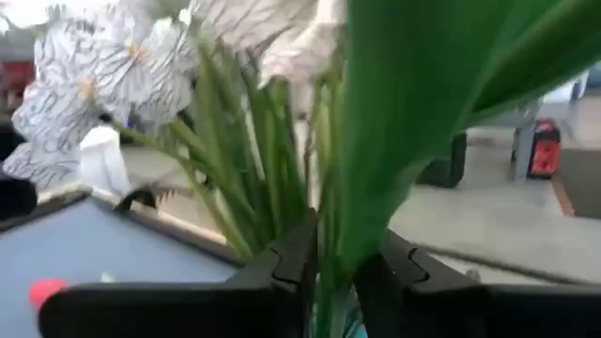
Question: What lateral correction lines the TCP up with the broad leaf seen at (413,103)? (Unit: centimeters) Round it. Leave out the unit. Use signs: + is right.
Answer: 1

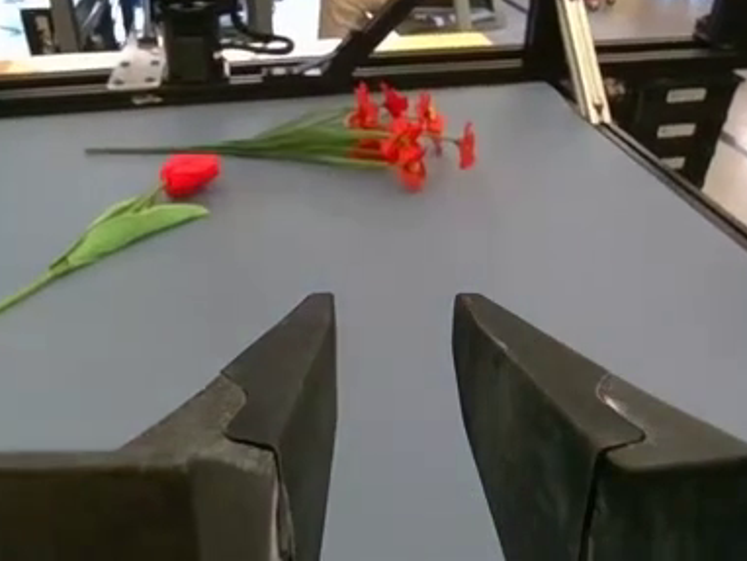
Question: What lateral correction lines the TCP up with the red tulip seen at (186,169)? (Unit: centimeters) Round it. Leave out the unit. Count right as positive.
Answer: -12

